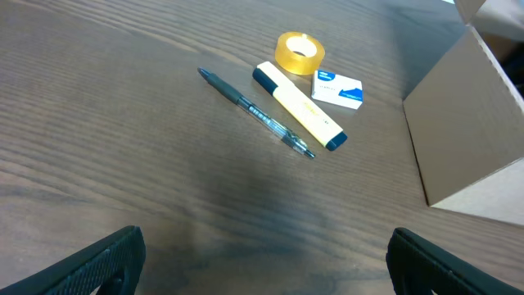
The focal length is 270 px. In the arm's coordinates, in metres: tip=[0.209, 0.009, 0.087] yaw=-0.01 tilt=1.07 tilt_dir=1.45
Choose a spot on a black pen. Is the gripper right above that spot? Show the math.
Black pen: pixel (281, 130)
Going straight down, the gripper lands at: (230, 282)
Gap right in the image: about 0.035 m
Gap up in the image: about 0.126 m
Image right, in the arm's axes = (cos(yaw), sin(yaw)) = (cos(-0.01), sin(-0.01)) = (1.000, -0.010)
Image up, in the arm's axes = (-sin(yaw), cos(yaw)) = (0.010, 1.000)
Move = gap right * image right + gap up * image up = 0.035 * (1.000, -0.010) + 0.126 * (0.010, 1.000) = (0.036, 0.126) m
Target = tip + move = (0.209, 0.009) + (0.036, 0.126) = (0.245, 0.135) m
Length of the move = sqrt(0.036^2 + 0.126^2) = 0.131 m
Lined up (within 0.02 m)? 0.131 >= 0.02, so no
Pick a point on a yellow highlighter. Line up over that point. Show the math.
Yellow highlighter: pixel (306, 111)
Going straight down, the gripper lands at: (230, 282)
Gap right in the image: about 0.059 m
Gap up in the image: about 0.148 m
Image right, in the arm's axes = (cos(yaw), sin(yaw)) = (cos(-0.01), sin(-0.01)) = (1.000, -0.010)
Image up, in the arm's axes = (-sin(yaw), cos(yaw)) = (0.010, 1.000)
Move = gap right * image right + gap up * image up = 0.059 * (1.000, -0.010) + 0.148 * (0.010, 1.000) = (0.060, 0.147) m
Target = tip + move = (0.209, 0.009) + (0.060, 0.147) = (0.269, 0.156) m
Length of the move = sqrt(0.060^2 + 0.147^2) = 0.159 m
Lined up before the move (within 0.02 m)? 0.159 >= 0.02, so no
